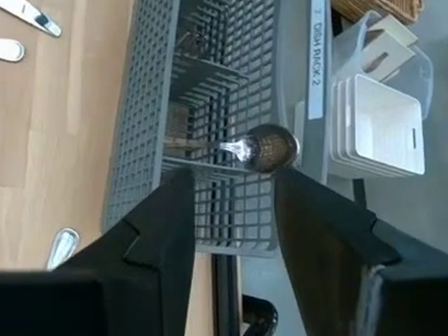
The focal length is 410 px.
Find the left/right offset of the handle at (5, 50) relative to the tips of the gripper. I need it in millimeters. left 188 millimeters
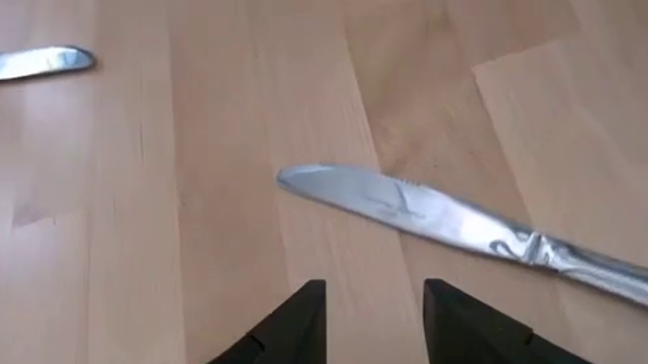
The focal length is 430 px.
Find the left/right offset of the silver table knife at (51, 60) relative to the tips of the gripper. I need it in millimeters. left 176 millimeters
